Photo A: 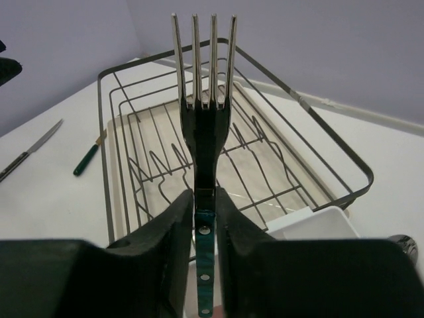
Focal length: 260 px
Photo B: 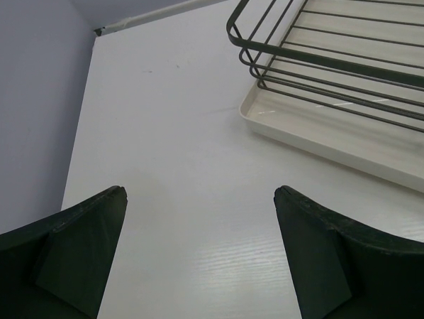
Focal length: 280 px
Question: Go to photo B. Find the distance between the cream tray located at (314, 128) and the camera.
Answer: 32.5 cm.

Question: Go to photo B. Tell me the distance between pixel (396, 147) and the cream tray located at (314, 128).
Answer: Approximately 8.6 cm.

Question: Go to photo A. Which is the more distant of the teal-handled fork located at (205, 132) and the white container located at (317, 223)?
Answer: My answer is the white container.

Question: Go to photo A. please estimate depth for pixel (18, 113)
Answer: 65.9 cm.

